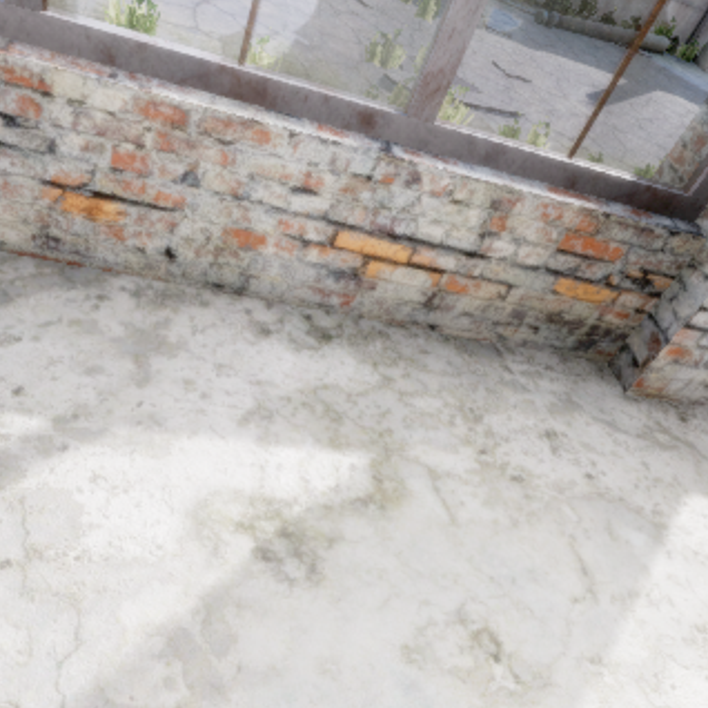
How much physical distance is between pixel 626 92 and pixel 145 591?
13.6m

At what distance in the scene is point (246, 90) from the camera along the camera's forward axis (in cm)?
239

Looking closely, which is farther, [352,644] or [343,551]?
[343,551]

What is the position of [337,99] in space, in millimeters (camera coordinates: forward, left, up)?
(2465, 64, 850)

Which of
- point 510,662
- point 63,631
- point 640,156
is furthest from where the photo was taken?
point 640,156

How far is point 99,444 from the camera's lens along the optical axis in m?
2.03

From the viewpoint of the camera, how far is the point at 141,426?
7.02ft

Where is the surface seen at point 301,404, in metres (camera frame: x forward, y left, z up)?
(2.46, 0.19, -0.18)

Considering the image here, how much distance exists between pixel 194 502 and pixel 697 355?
2288 mm

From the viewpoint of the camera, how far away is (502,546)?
2294mm

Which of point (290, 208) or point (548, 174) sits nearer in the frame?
point (290, 208)

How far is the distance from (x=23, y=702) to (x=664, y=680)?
1.79 m

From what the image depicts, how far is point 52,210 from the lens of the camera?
95.9 inches

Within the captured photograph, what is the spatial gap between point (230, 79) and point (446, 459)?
1.47 m

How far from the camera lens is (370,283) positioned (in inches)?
113

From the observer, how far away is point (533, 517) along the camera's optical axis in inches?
96.4

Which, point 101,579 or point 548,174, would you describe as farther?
point 548,174

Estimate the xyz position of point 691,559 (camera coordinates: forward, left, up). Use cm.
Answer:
(257, -120, -75)

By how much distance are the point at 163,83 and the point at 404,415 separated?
1.38m

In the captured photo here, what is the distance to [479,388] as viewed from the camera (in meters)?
2.90

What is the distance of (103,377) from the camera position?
2.23 metres

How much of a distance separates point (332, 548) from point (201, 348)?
878 millimetres

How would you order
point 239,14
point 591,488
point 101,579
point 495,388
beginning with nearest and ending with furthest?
1. point 101,579
2. point 591,488
3. point 495,388
4. point 239,14
